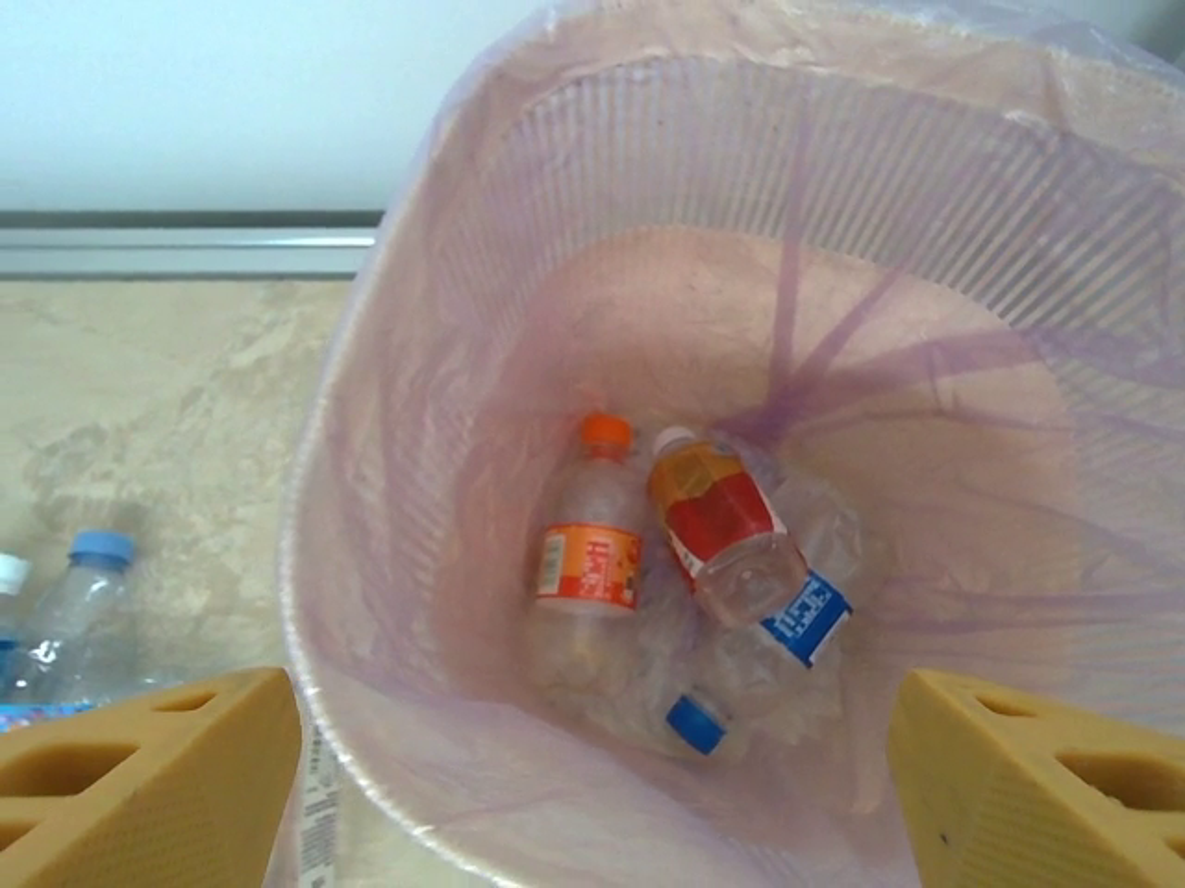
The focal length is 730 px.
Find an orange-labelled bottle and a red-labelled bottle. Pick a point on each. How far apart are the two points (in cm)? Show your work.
Orange-labelled bottle: at (589, 555), depth ≈ 39.7 cm
Red-labelled bottle: at (723, 528), depth ≈ 36.2 cm
Offset across the image ≈ 6.9 cm
Depth offset = 39.7 − 36.2 = 3.5 cm
Distance = √(offset across the image² + depth offset²) = √(6.9² + 3.5²) = 7.7 cm
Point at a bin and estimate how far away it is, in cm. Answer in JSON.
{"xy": [463, 370], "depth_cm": 25.7}
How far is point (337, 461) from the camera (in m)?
0.181
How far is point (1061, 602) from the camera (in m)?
0.257
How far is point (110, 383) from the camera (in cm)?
50.4
